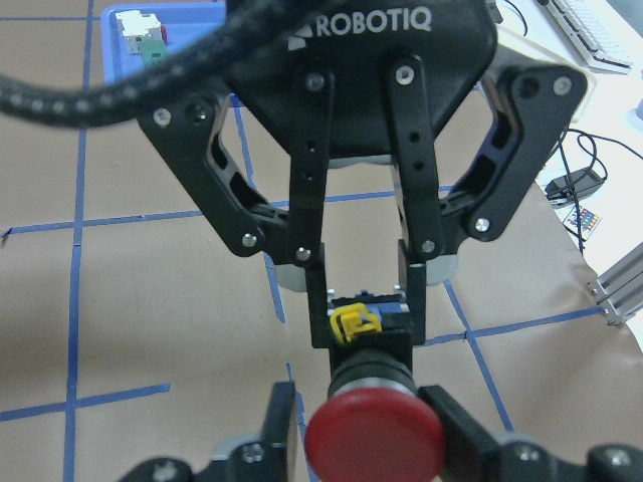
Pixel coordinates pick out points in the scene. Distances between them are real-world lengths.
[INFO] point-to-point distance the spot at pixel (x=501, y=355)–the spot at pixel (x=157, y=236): 48cm
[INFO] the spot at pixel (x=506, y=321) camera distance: 63cm
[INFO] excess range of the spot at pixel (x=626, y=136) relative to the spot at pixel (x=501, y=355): 39cm
